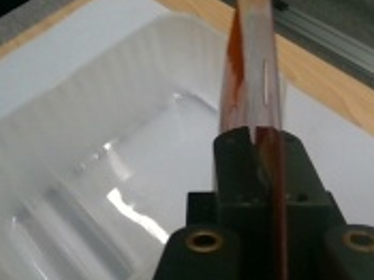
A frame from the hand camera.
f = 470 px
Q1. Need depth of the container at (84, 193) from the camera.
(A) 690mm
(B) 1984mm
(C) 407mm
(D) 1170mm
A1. (C) 407mm

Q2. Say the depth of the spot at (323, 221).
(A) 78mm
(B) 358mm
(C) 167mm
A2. (A) 78mm

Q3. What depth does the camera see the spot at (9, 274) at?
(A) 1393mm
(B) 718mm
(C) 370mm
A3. (C) 370mm

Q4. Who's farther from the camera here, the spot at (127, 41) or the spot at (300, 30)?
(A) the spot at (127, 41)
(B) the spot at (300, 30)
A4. (B) the spot at (300, 30)

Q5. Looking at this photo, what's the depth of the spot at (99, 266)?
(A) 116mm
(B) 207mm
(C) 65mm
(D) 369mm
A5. (D) 369mm

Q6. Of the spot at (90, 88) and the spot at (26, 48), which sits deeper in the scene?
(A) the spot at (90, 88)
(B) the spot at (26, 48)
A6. (B) the spot at (26, 48)

